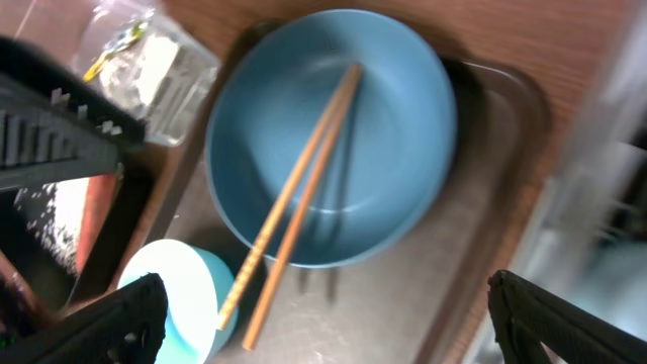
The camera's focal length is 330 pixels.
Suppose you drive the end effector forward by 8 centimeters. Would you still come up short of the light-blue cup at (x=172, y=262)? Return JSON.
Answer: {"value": true}
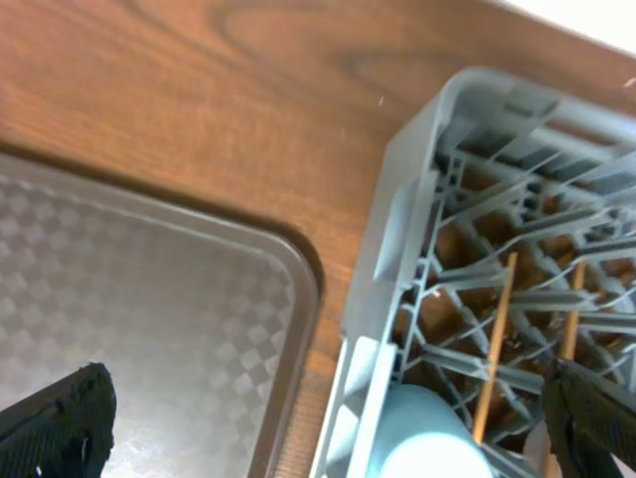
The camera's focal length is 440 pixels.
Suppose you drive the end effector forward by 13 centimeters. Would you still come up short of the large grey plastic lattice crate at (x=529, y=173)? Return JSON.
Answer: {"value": true}
